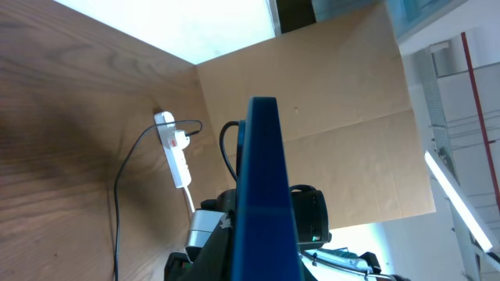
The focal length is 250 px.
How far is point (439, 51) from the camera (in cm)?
282.1
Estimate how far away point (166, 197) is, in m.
0.623
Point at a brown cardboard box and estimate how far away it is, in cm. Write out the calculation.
Pixel: (326, 67)
Endpoints: (290, 33), (344, 226)
Apparent span = √((344 − 290)² + (226 − 33)²) = 200 px
Real span ≈ 79.5 cm
Depth = focal length × real span / apparent span = 250 × 79.5 / 200 = 99.4 cm
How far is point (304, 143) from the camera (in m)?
1.017
